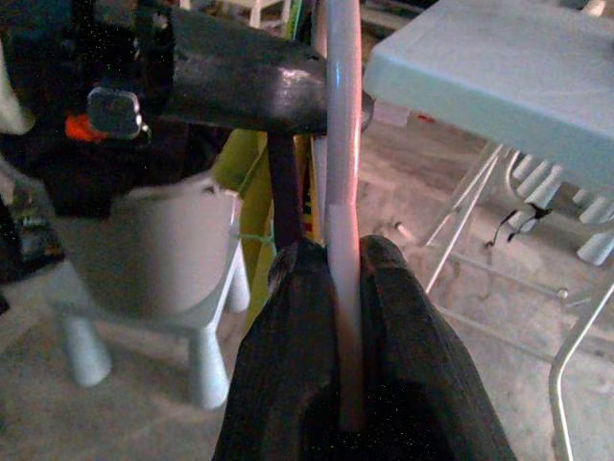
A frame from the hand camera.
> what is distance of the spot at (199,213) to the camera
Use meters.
0.505 meters.
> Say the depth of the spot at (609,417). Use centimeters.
Looks like 92.2 centimeters.
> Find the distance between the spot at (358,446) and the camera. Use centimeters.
Close to 6.7 centimeters.
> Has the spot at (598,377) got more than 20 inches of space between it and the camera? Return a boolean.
True
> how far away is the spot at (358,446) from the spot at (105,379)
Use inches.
roughly 37.2 inches
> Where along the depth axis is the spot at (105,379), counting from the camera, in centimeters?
Roughly 84.2 centimeters.
